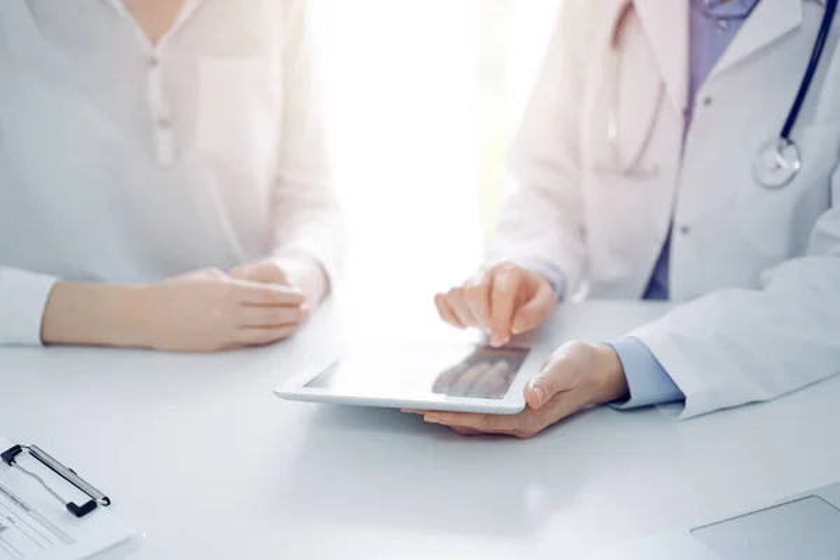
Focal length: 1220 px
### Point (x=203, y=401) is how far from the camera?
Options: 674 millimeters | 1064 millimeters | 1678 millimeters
1064 millimeters

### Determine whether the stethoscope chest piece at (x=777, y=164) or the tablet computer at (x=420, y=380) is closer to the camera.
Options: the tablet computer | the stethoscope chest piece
the tablet computer

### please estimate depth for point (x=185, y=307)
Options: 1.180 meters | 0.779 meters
1.180 meters

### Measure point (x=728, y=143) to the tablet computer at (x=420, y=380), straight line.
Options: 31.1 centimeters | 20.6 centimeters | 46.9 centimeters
46.9 centimeters

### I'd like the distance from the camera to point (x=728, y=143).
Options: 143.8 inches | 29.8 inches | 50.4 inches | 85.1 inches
50.4 inches

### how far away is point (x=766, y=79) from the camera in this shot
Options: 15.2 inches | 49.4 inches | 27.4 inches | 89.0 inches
49.4 inches

